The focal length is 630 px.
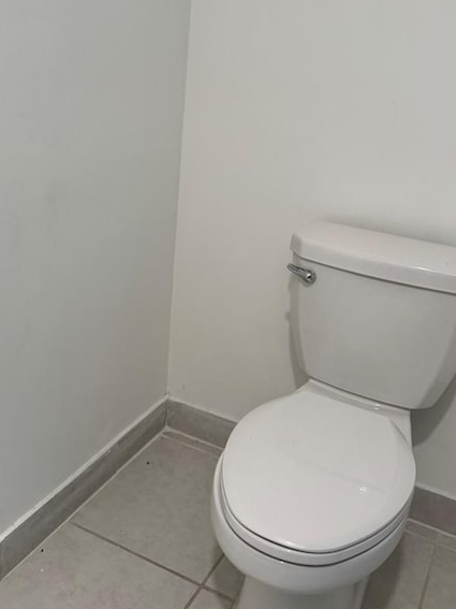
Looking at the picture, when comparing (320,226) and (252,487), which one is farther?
(320,226)

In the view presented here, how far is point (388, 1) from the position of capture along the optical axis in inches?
53.5

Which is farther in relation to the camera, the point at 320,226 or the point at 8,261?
the point at 320,226

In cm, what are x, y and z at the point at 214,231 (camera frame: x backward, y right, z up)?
(-170, -4, 20)

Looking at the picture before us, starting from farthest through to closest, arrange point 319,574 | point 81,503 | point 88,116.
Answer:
point 81,503 → point 88,116 → point 319,574

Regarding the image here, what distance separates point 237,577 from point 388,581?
13.6 inches

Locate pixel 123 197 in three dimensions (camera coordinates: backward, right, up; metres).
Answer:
(-1.47, -0.25, 0.25)

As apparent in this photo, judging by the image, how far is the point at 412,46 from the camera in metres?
1.36

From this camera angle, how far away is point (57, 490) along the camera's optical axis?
1495 mm

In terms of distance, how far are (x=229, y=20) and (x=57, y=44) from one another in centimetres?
54

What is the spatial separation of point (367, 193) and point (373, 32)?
0.36 m

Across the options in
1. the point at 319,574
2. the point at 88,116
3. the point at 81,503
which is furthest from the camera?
the point at 81,503

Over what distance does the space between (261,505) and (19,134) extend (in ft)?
2.53

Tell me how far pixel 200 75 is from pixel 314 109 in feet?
1.06

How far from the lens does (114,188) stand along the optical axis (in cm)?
142

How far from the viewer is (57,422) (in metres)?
1.44

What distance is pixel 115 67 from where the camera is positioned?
4.34ft

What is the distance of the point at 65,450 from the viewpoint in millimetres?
1500

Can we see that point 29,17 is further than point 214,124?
No

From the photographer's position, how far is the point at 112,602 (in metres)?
1.35

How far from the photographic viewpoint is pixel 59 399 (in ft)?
4.69

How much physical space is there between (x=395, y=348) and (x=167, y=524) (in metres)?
0.70

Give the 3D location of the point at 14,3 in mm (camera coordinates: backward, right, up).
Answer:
(-1025, -363, 512)
